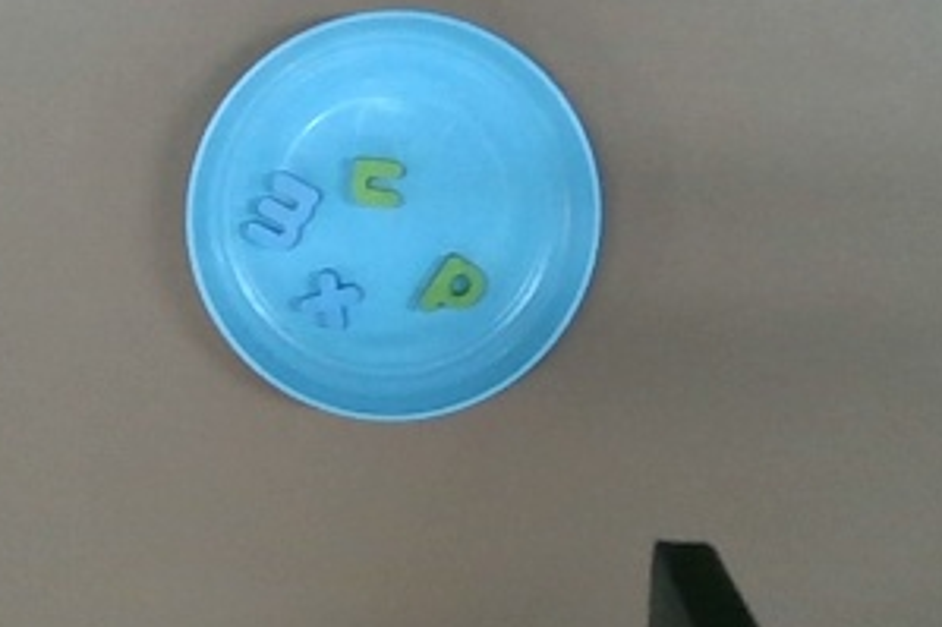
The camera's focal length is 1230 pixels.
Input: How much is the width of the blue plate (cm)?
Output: 19.9 cm.
